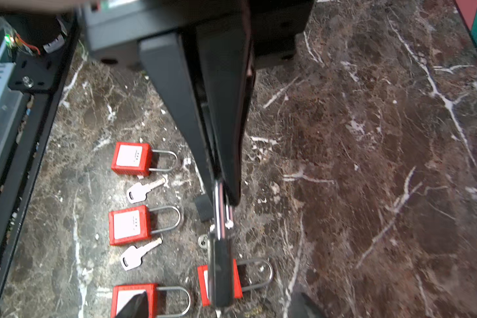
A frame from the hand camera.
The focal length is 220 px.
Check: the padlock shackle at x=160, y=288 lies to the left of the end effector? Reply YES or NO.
YES

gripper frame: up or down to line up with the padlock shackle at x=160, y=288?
down

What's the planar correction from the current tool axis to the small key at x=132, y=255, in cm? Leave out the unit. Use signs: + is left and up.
(10, -12)

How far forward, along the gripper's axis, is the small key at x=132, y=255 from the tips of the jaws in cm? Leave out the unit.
14

